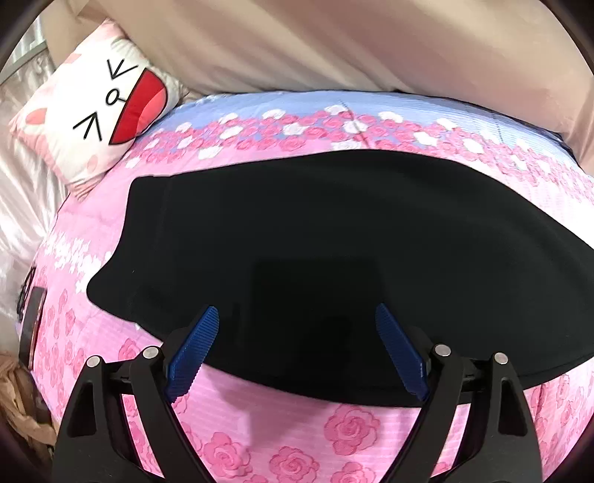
Operator: Could you check which is nearer to the camera, the spot at pixel <343, 74> or the spot at pixel <134, 343>?
1) the spot at pixel <134, 343>
2) the spot at pixel <343, 74>
Robot: 1
Operator: The spot at pixel <343, 74> and the spot at pixel <383, 267>: distance?
1) 5.6 inches
2) 8.8 inches
3) 13.9 inches
Robot: 3
Operator: From the viewpoint of this shot, is the spot at pixel <421, 300> under 2 inches away?
1) No
2) Yes
Robot: 1
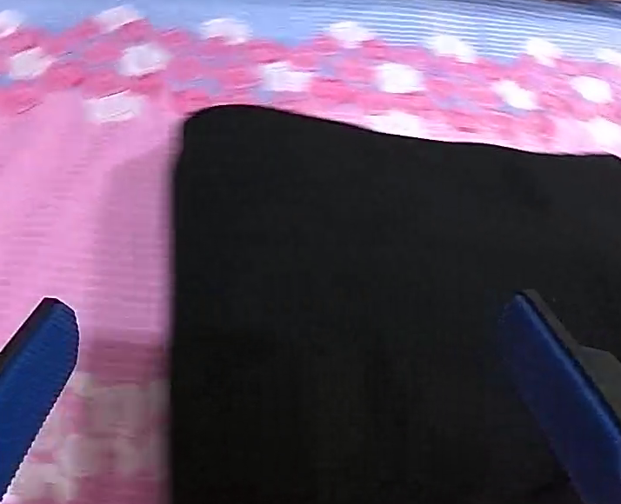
Operator: Could you check which is nearer to the camera, the spot at pixel <25, 499> or the spot at pixel <320, 235>?
1) the spot at pixel <25, 499>
2) the spot at pixel <320, 235>
Robot: 1
Operator: The spot at pixel <320, 235> and the spot at pixel <210, 154>: distance?
1) 1.8 inches
2) 2.9 inches
Robot: 2
Operator: From the viewpoint of this shot, is the spot at pixel <76, 175> under 20 inches away?
1) No
2) Yes
Robot: 2
